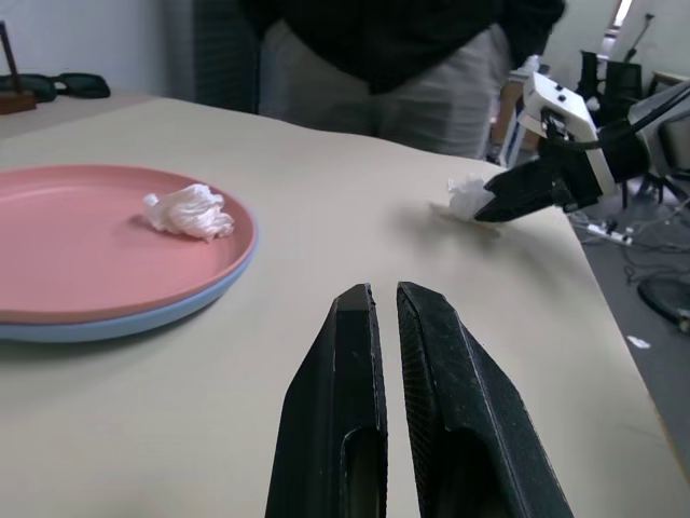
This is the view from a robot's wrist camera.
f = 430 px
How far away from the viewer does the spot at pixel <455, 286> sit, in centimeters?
~31.9 cm
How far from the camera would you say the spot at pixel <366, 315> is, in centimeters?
~7.9 cm
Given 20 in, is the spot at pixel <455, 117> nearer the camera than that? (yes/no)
no
